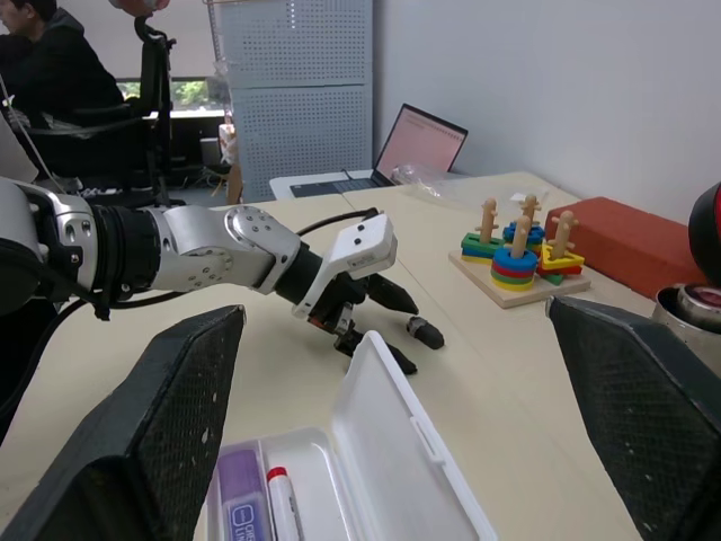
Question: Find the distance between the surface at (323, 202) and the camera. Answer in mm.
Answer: around 757 millimeters

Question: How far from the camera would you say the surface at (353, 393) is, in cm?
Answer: around 30.3 centimeters

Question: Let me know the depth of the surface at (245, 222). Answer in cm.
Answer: around 34.8 centimeters

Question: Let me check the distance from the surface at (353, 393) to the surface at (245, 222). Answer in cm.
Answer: around 15.5 centimeters

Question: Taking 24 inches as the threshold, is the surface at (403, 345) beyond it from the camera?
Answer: nope

